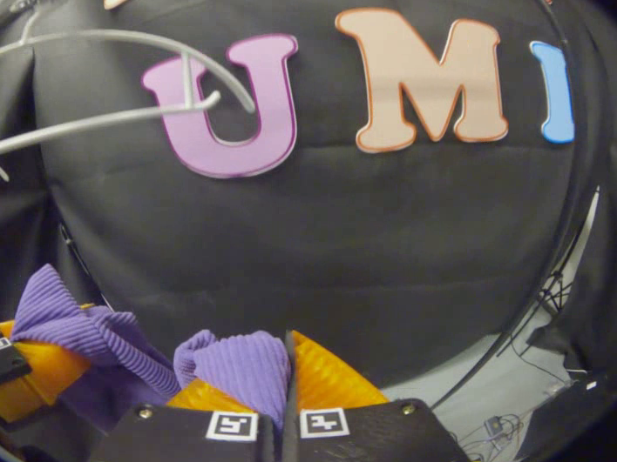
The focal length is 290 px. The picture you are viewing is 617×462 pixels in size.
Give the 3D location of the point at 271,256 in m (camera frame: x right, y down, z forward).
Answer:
(-0.077, 0.061, 0.581)

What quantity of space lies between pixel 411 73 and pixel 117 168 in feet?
2.00

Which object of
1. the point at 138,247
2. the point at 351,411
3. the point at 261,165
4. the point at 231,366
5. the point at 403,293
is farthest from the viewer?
the point at 403,293

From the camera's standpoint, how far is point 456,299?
65.6 cm

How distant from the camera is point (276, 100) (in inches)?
16.95

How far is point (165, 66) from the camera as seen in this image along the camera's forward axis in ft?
1.28

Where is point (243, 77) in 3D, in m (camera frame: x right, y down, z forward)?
(-0.106, -0.306, 0.409)

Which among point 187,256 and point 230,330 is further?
point 230,330

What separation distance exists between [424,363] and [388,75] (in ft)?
3.18

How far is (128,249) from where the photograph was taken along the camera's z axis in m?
0.56

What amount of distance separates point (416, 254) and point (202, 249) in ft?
1.53

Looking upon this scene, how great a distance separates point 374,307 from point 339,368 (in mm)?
584

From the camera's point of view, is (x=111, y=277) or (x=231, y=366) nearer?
(x=231, y=366)

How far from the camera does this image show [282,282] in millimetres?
611

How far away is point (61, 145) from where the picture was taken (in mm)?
419

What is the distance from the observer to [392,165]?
487mm

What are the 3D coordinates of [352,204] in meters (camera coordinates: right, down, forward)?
(0.085, -0.058, 0.527)

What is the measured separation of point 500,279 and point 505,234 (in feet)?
0.55

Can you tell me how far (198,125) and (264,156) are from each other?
144mm

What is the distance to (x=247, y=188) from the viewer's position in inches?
20.13

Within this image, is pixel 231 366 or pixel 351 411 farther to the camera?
pixel 231 366

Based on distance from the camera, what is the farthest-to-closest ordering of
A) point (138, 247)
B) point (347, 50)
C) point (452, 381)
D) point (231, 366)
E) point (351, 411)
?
point (452, 381)
point (138, 247)
point (347, 50)
point (231, 366)
point (351, 411)

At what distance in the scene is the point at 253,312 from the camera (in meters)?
0.65
